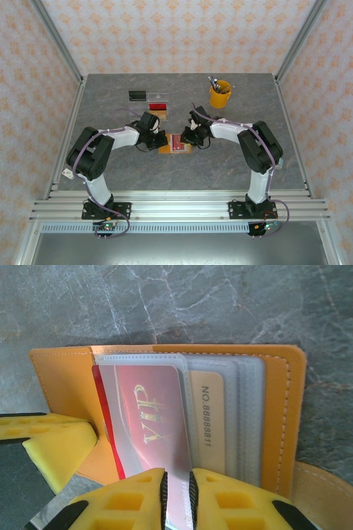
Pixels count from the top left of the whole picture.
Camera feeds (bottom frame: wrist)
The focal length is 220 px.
Estimate depth: the red card at pixel (149, 408).
Options: 5.5 inches | 2.3 inches | 3.6 inches | 1.5 inches
3.6 inches
Estimate the real-world distance between pixel (340, 417) and the gold card at pixel (209, 425).
Options: 0.9 inches | 0.5 inches | 1.6 inches
1.6 inches
I'd like the distance from the camera to the gold card at pixel (209, 425).
Options: 3.1 inches | 5.8 inches
3.1 inches
Find the distance between pixel (180, 518) and the red card at pixel (149, 408).
Options: 1.4 inches | 2.2 inches
2.2 inches
Say the depth of pixel (37, 318).
Options: 3.1 inches | 5.8 inches | 10.7 inches
5.8 inches
